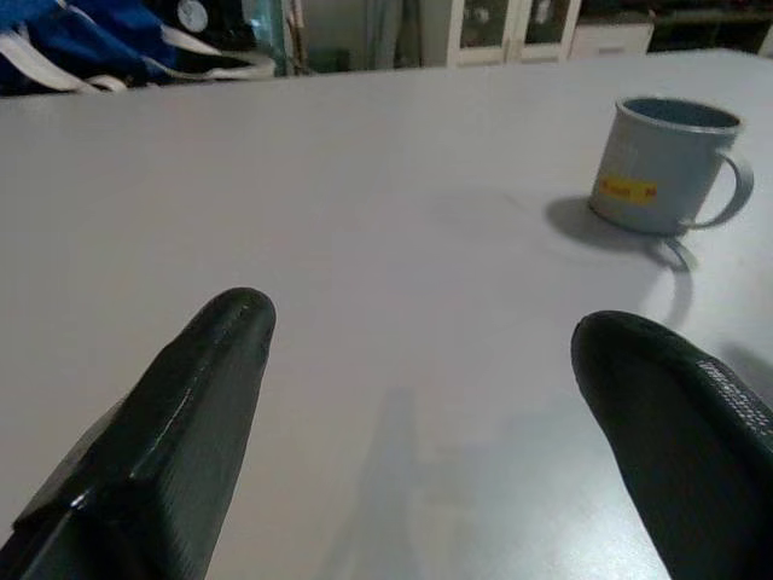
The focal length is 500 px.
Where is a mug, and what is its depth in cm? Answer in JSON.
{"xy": [657, 164], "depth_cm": 33.1}
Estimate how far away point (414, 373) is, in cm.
23.6
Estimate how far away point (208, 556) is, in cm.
7.3
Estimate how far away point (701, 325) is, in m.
0.279
